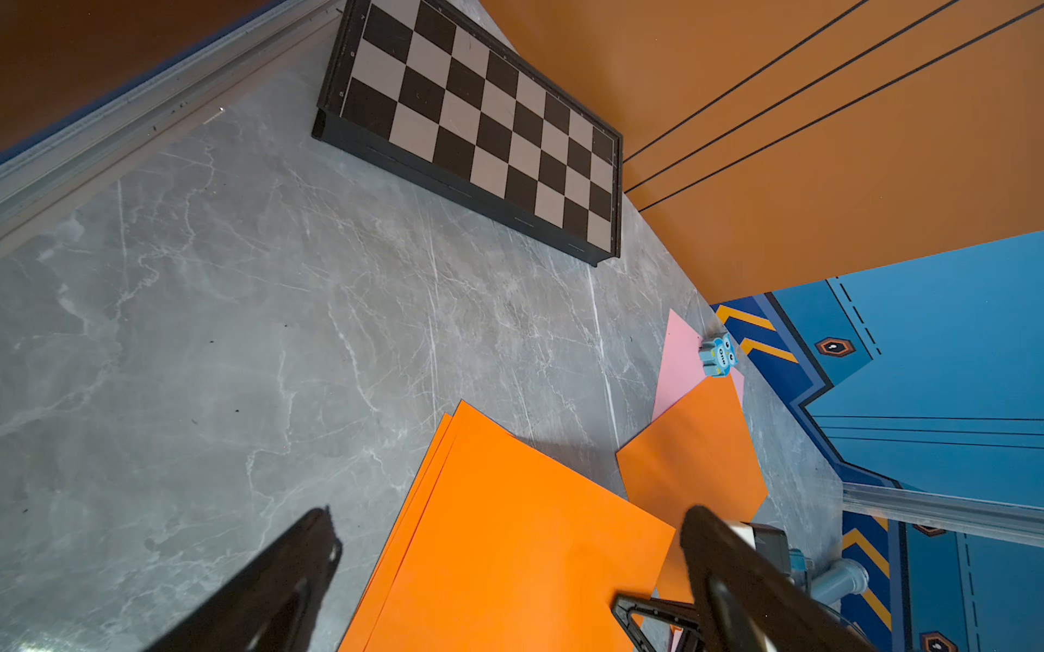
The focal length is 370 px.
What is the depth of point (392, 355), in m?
0.294
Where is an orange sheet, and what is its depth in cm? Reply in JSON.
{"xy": [690, 460], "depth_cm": 48.7}
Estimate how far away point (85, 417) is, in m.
0.199
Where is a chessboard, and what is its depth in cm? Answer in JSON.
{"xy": [436, 105], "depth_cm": 31.1}
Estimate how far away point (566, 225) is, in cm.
37.5
